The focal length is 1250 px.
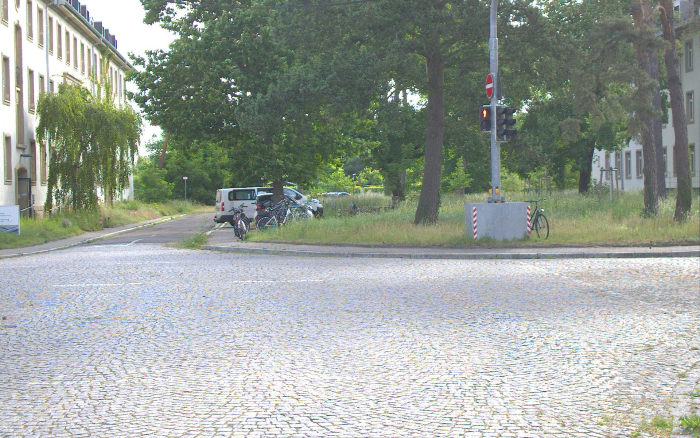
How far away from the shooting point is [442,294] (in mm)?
17998

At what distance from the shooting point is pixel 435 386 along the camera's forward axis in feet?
31.5

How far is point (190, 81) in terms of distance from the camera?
168 ft

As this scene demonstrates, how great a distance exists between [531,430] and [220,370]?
3367 mm

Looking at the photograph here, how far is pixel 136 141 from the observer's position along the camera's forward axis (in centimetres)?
5987

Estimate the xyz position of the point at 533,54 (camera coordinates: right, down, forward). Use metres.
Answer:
(5.84, -4.99, 39.20)

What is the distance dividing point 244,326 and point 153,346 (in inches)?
74.5

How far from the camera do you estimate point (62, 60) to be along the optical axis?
66.7 m

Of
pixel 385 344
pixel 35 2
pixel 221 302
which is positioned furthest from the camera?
pixel 35 2

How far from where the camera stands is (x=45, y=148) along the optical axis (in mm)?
61742

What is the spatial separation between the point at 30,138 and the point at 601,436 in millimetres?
52439

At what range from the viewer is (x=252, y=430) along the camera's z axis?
309 inches

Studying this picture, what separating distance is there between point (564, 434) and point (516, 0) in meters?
27.1

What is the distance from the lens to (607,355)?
1142 centimetres

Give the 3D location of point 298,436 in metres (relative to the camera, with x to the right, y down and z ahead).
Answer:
(-0.31, 1.36, 7.73)

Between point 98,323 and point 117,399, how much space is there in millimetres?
5423

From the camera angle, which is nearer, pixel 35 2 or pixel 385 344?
pixel 385 344

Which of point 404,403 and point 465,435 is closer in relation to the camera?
point 465,435

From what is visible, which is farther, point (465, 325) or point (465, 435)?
point (465, 325)

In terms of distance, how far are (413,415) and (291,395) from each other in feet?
3.73

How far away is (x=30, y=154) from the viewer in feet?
189

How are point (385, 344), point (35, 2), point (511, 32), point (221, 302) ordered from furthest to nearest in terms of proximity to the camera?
point (35, 2), point (511, 32), point (221, 302), point (385, 344)

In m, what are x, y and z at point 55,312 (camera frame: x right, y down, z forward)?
(-3.73, 1.24, 15.92)
